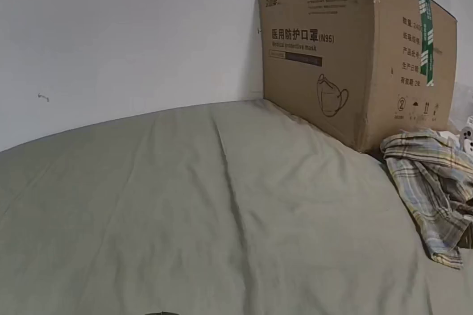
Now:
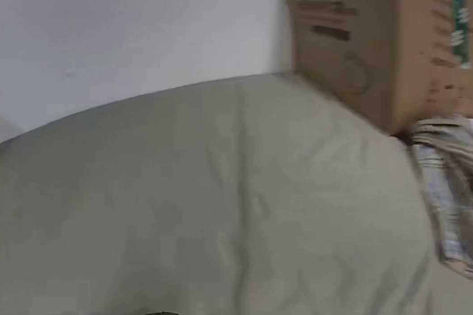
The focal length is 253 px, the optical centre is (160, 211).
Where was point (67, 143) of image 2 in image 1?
[37, 165]
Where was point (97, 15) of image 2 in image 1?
[73, 36]
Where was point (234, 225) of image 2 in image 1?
[230, 241]
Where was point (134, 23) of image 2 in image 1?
[109, 46]
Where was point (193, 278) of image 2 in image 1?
[197, 298]
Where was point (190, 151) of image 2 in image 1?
[172, 172]
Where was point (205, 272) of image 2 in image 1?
[210, 291]
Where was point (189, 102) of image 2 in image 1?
[163, 127]
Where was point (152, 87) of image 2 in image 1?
[123, 113]
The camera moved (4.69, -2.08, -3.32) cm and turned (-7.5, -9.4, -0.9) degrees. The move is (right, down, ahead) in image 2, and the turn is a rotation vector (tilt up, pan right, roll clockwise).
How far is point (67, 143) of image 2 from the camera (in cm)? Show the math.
In image 1: (37, 165)
Lens distortion: too large to triangulate
Estimated depth: about 77.5 cm
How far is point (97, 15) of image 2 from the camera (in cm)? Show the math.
In image 1: (73, 36)
Lens distortion: too large to triangulate
Estimated depth: about 75.6 cm
